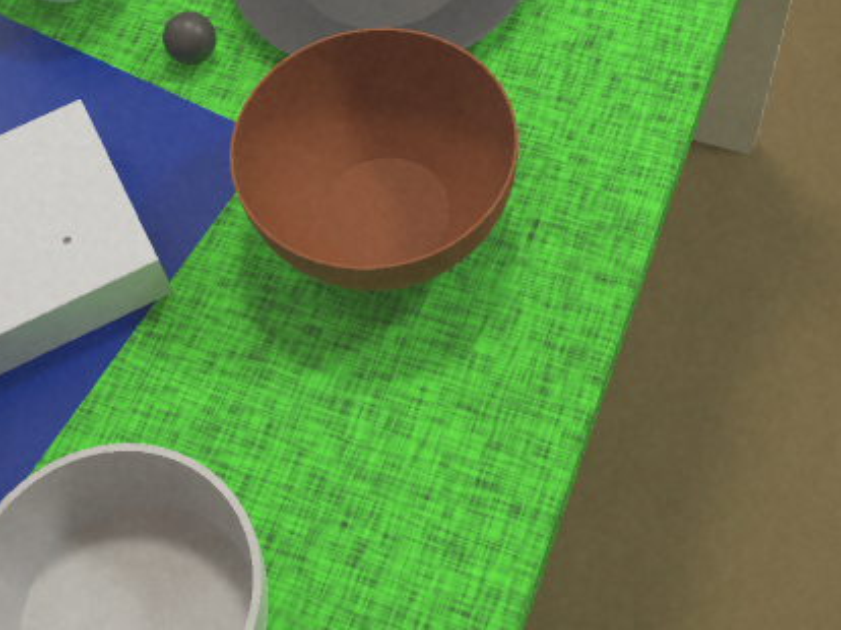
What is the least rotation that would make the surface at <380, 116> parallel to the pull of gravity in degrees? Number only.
43
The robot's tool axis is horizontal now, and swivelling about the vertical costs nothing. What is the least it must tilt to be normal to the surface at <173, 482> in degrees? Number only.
8
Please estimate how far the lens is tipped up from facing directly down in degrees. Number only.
27
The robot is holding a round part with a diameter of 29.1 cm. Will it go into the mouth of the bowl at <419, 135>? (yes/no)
no
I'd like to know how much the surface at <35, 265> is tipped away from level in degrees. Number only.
0
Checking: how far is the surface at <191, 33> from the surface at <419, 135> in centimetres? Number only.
13.7
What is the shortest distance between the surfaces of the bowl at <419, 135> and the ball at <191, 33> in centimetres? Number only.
7.7
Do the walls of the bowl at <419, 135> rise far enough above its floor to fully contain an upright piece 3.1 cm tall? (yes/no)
yes
